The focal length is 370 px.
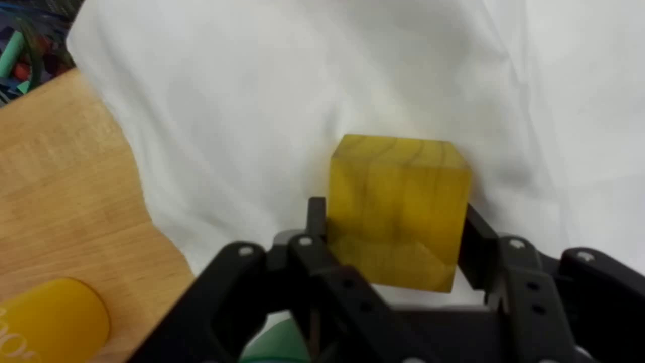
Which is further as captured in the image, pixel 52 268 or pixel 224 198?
pixel 52 268

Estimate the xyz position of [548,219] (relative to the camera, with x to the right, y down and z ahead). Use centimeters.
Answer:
(10.6, 1.8, 17.4)

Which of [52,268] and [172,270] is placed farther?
[52,268]

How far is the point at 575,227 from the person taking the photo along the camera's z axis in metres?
0.173

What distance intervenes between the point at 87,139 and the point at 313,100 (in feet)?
0.476

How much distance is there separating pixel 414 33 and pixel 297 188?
0.305 feet

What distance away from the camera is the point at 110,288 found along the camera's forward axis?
0.816ft

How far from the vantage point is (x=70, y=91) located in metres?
0.219

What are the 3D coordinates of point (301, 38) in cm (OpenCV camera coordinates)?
(-1.0, -6.8, 17.6)

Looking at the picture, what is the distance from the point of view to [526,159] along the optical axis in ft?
0.557

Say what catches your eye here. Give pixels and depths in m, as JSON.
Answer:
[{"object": "yellow cup", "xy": [58, 319], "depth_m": 0.224}]

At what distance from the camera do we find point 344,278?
3.78 inches

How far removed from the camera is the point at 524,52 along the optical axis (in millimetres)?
160

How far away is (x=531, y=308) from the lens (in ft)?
0.284

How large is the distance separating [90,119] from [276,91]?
0.396 ft

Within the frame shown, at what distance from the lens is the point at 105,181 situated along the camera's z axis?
0.750 feet

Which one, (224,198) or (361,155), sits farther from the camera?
(224,198)

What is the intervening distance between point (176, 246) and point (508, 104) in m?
0.195
